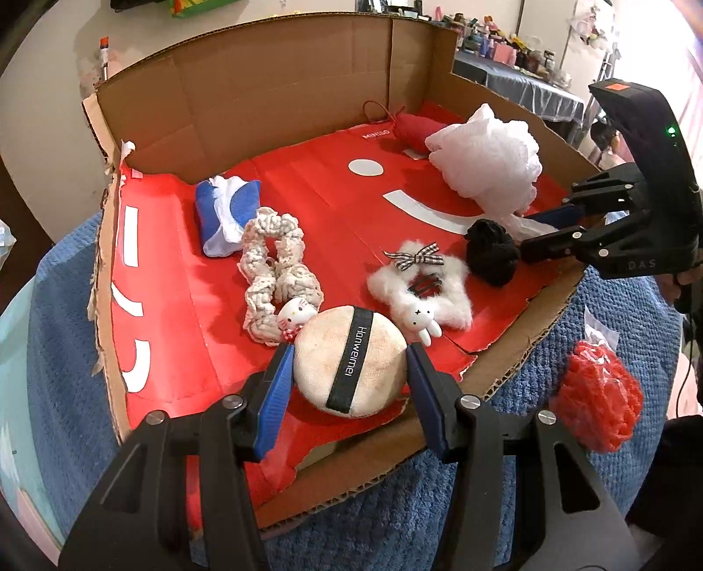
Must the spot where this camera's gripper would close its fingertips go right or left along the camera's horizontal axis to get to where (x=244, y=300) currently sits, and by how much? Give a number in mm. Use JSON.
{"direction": "left", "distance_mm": 63}

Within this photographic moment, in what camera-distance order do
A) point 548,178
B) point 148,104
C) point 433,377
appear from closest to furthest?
point 433,377, point 148,104, point 548,178

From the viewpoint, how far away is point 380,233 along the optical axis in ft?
0.61

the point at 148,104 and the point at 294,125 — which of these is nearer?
the point at 148,104

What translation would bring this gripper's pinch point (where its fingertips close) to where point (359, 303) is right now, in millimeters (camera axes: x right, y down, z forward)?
(6, -21, 24)

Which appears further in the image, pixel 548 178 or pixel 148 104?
pixel 548 178

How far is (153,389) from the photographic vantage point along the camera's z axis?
0.296ft

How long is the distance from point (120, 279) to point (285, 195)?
13.9 cm

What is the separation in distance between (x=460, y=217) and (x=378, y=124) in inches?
6.67

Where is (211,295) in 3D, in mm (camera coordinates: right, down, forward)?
(-81, 9, 146)

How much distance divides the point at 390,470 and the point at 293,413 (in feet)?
0.19

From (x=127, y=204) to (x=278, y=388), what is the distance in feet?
0.58

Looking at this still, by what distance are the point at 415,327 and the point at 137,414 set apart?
5.05 inches

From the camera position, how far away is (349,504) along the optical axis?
9.7 centimetres

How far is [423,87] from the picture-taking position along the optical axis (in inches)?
10.69

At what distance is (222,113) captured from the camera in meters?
0.19

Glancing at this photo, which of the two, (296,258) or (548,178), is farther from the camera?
(548,178)

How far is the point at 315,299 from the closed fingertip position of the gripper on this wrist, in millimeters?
34

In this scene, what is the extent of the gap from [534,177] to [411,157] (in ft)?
0.41

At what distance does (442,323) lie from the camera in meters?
0.14

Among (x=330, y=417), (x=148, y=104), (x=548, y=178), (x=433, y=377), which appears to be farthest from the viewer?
(x=548, y=178)

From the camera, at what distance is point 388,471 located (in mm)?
75

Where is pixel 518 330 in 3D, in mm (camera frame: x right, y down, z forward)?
(92, 27, 124)

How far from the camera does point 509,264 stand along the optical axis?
0.479 ft

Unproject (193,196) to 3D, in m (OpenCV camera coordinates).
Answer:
(-0.136, -0.073, 0.202)

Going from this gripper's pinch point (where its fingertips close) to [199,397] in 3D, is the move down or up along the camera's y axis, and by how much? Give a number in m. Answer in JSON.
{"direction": "down", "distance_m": 0.019}

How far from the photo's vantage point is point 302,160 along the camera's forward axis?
0.767ft
